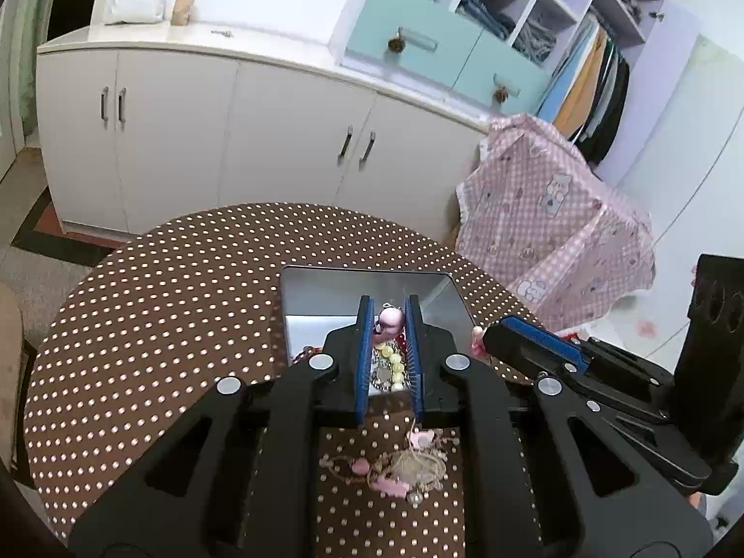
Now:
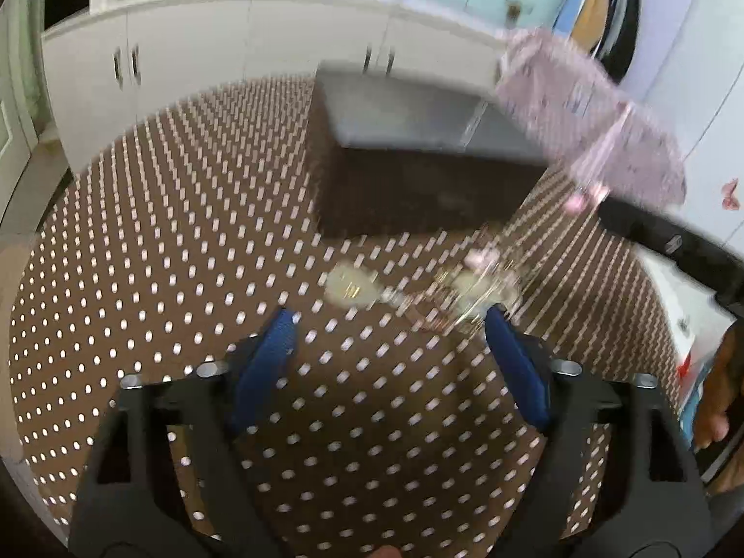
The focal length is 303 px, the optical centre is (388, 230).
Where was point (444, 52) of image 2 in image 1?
[426, 137]
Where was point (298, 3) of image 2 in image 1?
[285, 73]
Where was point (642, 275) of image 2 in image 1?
hidden
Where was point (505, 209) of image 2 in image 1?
hidden
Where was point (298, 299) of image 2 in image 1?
hidden
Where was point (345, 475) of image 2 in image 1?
out of view
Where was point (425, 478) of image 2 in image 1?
out of view
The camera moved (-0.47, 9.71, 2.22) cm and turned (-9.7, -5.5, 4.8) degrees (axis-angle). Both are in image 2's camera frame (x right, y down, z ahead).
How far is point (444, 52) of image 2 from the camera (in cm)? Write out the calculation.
Same point in image 1: (426, 137)
Lens distortion: too large to triangulate
Depth by eye ≈ 78.2 cm
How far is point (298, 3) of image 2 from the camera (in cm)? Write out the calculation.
Same point in image 1: (285, 73)
Lens distortion: too large to triangulate
Depth by eye ≈ 57.4 cm
